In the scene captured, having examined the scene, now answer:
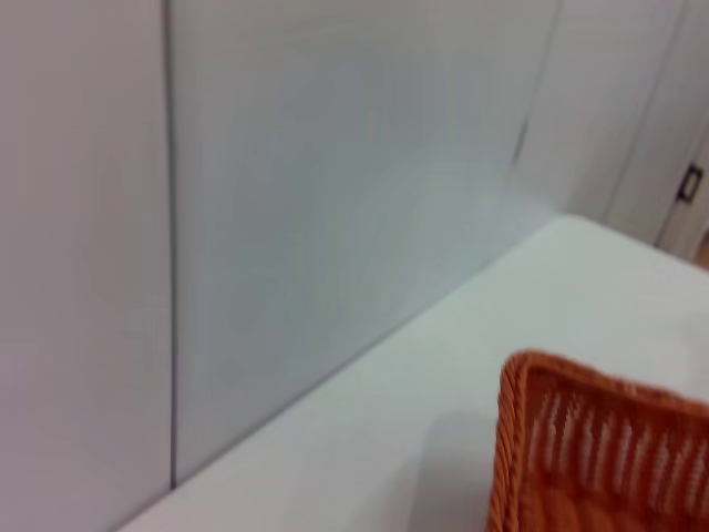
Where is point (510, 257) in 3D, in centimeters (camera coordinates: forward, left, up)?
(74.8, -18.0, 1.2)

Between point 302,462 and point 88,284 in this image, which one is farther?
point 302,462

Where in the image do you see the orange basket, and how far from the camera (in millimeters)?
[598, 454], 454 millimeters

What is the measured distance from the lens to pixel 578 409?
1.474ft

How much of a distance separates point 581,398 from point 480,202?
0.235 m

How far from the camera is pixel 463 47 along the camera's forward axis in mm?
477

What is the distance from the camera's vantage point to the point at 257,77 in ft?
1.093

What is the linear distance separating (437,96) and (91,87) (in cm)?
27.2

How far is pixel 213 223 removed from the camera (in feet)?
1.159

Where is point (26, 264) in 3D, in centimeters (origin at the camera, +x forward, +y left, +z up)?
(27.8, 13.1, 0.2)

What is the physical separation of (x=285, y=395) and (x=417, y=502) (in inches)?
4.69

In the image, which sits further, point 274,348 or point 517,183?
point 517,183

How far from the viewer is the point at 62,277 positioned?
295 mm

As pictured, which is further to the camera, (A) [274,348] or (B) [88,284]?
(A) [274,348]

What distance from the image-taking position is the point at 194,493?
0.433m

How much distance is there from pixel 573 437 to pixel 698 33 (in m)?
0.776

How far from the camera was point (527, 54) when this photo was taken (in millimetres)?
566

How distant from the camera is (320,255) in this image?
1.472 feet
